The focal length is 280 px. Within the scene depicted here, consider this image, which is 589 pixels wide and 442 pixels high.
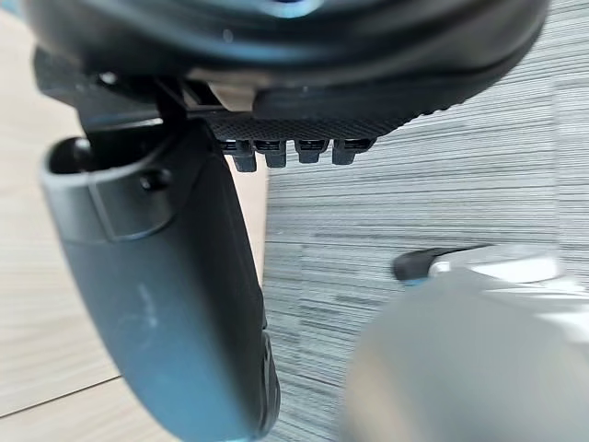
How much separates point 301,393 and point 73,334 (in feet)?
1.639

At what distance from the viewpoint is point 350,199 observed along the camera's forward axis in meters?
0.652

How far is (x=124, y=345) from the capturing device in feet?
0.180

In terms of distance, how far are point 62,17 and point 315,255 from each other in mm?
653

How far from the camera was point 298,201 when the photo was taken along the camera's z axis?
711 mm

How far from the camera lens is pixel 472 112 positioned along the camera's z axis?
1.813 ft

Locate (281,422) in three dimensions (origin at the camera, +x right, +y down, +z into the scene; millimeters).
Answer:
(-42, 483, 676)

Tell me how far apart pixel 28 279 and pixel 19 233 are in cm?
5.3

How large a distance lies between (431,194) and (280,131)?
0.577 meters

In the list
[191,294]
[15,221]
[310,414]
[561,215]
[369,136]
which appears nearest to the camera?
[191,294]

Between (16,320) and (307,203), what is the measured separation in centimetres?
54.5

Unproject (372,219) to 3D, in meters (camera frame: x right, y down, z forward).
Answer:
(0.166, -0.010, 0.624)

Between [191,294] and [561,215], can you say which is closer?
[191,294]

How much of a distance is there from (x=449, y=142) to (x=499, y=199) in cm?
14.6

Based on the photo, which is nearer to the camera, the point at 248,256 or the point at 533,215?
the point at 248,256

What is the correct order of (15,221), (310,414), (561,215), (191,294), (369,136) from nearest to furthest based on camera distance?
(191,294), (369,136), (15,221), (561,215), (310,414)

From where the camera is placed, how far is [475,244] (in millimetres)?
528

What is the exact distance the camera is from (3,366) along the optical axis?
292 millimetres

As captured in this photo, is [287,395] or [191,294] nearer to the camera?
[191,294]

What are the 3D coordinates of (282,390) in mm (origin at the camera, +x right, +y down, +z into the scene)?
(-38, 410, 683)

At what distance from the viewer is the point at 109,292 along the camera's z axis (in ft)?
0.164

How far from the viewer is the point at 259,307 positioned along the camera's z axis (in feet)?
0.241

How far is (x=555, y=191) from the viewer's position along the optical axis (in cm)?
48.2
